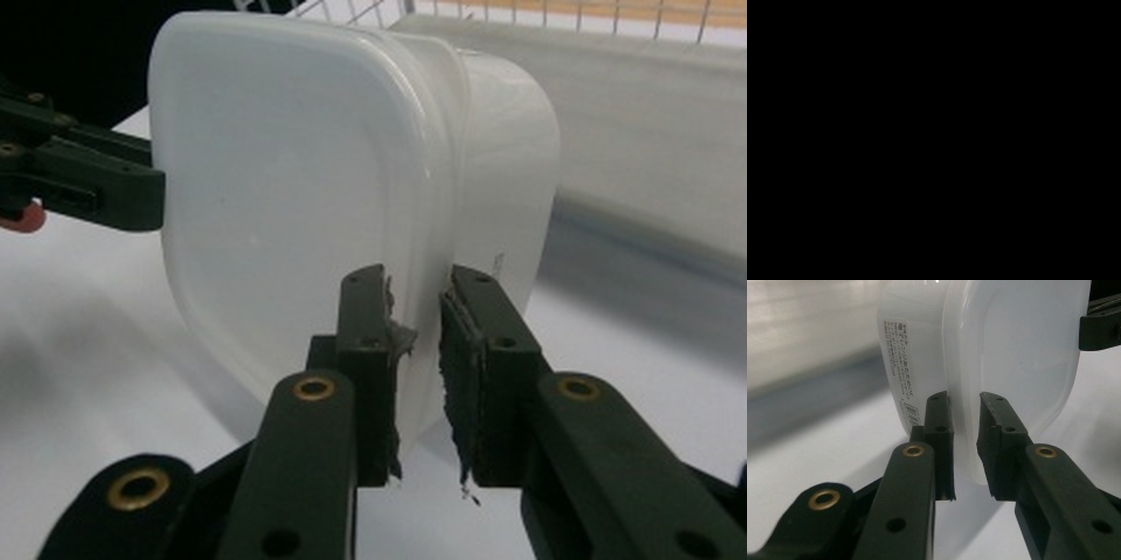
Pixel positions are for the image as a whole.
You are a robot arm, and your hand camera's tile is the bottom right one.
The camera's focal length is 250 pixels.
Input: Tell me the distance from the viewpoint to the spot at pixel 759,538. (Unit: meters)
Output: 0.148 meters.
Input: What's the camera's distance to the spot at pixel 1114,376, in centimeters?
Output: 35.9 centimeters.
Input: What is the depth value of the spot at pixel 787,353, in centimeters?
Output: 21.6 centimeters.
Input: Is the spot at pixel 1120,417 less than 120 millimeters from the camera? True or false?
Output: False.
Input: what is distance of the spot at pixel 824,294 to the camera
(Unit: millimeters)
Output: 283 millimeters.
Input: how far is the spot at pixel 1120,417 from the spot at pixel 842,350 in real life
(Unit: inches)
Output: 12.9 inches.
